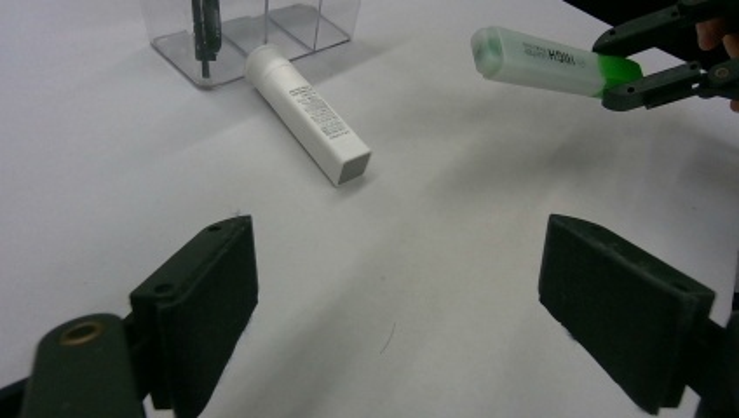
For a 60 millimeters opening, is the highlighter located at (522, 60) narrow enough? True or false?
true

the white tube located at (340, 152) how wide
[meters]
0.023 meters

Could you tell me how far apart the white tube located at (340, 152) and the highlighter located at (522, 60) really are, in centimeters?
9.6 centimeters

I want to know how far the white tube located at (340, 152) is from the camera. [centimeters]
18.0 centimeters

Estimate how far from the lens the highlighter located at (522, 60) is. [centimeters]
17.7 centimeters

